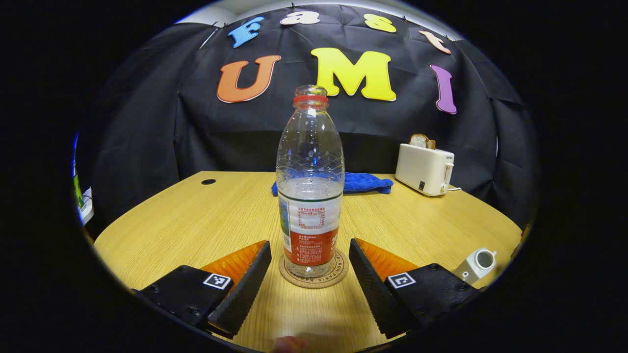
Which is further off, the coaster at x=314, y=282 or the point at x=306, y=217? the coaster at x=314, y=282
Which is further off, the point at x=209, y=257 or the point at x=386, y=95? the point at x=386, y=95
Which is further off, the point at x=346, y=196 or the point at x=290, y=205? the point at x=346, y=196
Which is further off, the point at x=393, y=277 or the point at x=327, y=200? the point at x=327, y=200
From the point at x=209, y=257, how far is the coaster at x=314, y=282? 14.4 centimeters
